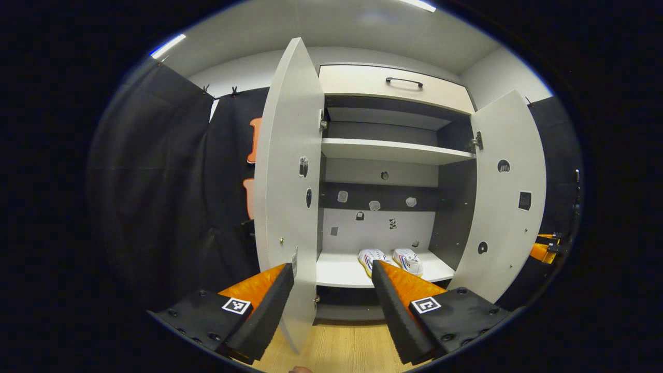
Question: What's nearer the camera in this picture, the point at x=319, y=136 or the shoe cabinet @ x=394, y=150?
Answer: point at x=319, y=136

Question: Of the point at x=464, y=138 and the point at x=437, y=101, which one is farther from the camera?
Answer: point at x=464, y=138

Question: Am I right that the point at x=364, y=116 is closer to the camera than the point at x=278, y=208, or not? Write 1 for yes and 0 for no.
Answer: 0

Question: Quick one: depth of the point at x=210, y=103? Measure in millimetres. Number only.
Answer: 678

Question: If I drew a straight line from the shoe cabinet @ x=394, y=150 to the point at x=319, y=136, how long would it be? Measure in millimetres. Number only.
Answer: 236

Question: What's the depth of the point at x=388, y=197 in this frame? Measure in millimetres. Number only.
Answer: 677

